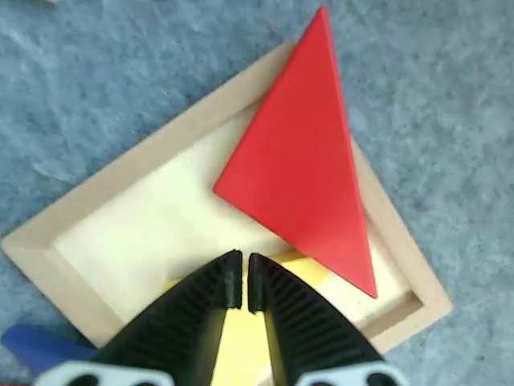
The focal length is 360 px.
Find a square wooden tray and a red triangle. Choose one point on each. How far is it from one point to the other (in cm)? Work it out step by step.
Square wooden tray: pixel (102, 251), depth ≈ 13.2 cm
Red triangle: pixel (287, 174), depth ≈ 11.7 cm
Gap across the image ≈ 7.2 cm
Depth gap = 13.2 − 11.7 = 1.5 cm
Total distance = √(gap across the image² + depth gap²) = √(7.2² + 1.5²) = 7.4 cm
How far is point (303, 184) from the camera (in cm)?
11.7
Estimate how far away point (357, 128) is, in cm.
13.2
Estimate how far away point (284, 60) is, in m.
0.116
